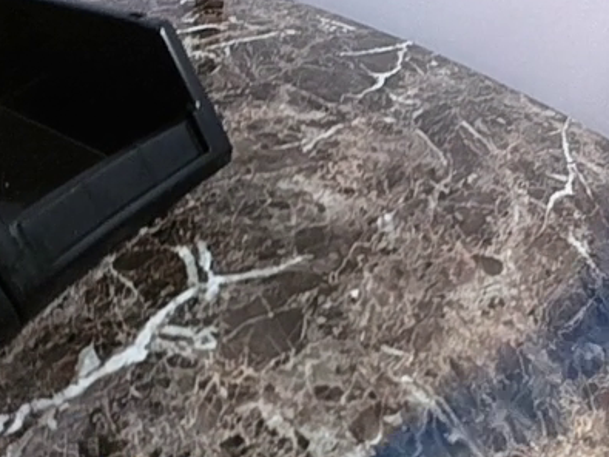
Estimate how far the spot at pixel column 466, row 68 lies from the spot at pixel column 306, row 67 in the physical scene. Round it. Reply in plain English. I get 18 centimetres.
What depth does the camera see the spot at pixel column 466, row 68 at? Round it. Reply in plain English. Around 49 centimetres.
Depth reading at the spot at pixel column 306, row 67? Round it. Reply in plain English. It's roughly 40 centimetres from the lens.
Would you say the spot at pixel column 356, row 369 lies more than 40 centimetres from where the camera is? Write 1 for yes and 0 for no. 0
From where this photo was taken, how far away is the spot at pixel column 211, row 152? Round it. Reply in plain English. I'd say 22 centimetres.
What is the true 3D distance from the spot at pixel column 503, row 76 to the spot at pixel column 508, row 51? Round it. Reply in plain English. Close to 3 centimetres.
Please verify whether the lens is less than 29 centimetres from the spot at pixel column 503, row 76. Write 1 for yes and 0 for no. 0
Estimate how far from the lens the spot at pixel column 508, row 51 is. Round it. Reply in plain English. About 53 centimetres from the camera.
